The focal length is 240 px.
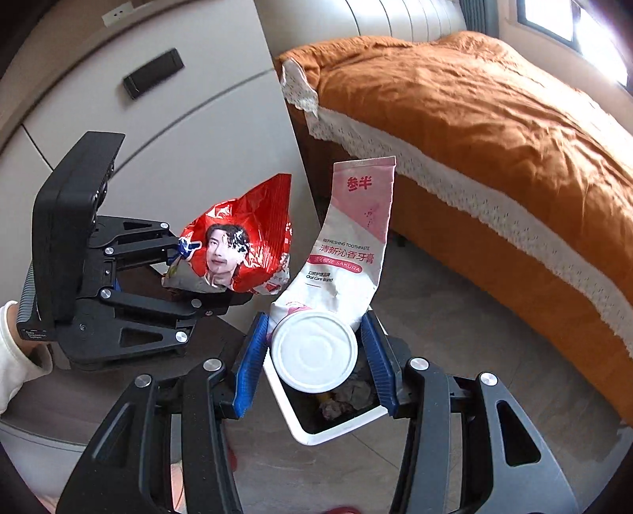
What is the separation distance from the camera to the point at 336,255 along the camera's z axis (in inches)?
5.77

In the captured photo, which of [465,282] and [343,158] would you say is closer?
[343,158]

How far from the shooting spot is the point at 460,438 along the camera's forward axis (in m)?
0.422

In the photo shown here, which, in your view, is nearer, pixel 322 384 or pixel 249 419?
pixel 322 384

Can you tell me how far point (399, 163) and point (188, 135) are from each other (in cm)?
38.1

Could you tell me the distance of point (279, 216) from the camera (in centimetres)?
14.4

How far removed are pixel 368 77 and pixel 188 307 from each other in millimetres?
552

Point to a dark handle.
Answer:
(152, 73)

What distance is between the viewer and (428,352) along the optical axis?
0.585 meters

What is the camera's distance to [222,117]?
10.70 inches

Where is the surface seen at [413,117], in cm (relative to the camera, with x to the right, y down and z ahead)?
(17.4, -25.4, 35.4)

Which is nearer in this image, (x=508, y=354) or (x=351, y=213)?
(x=351, y=213)

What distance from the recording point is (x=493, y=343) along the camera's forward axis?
0.539 m

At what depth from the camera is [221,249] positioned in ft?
0.422

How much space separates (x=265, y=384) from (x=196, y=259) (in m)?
0.620

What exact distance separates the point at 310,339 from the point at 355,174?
113 mm

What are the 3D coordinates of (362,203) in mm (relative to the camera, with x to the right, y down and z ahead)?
(30, -35, 149)

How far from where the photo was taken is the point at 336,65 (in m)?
0.466

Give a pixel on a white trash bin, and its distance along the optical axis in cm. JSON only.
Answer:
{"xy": [313, 433], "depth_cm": 30.5}

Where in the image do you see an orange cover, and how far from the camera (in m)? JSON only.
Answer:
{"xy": [495, 131], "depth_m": 0.285}
